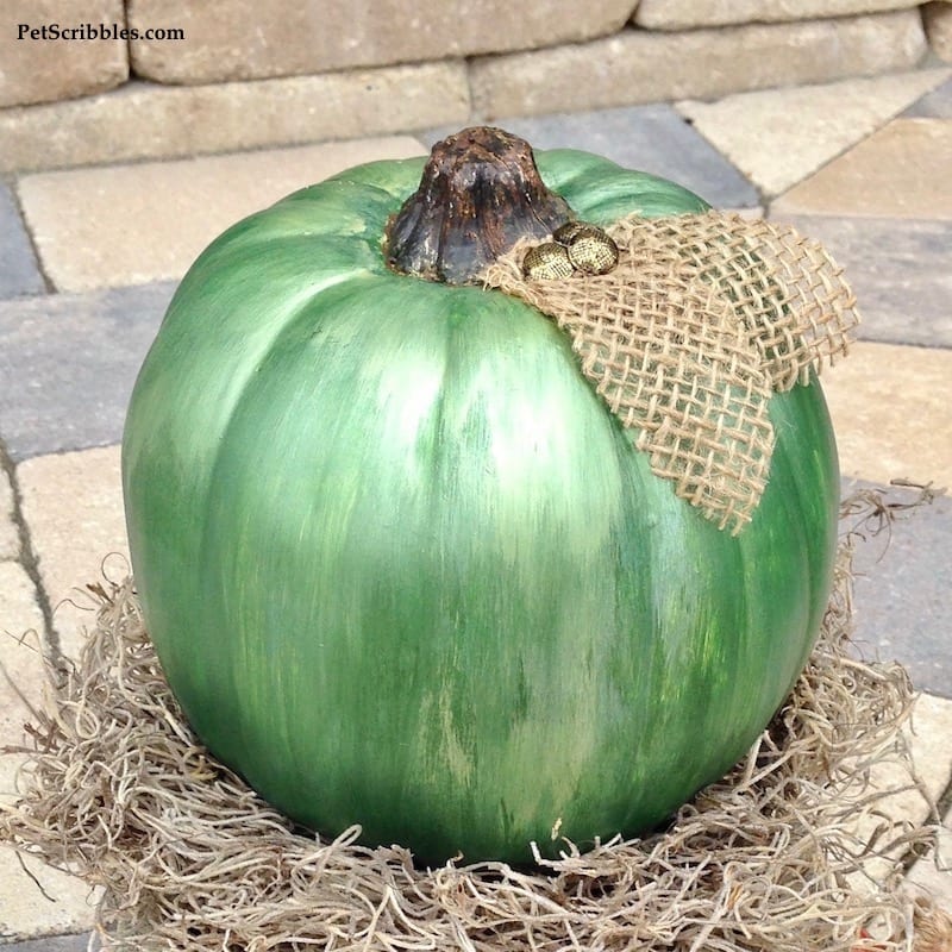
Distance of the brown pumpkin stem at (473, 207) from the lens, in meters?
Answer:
About 0.779 meters from the camera.
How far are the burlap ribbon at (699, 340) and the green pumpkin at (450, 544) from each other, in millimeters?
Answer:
Close to 106 millimeters.
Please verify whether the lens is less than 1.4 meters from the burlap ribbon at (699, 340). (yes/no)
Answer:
Yes
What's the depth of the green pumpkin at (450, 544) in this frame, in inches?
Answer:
Around 28.8 inches.
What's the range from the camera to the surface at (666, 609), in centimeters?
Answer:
75.0 centimeters, roughly.
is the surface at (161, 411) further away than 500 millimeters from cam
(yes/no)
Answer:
Yes
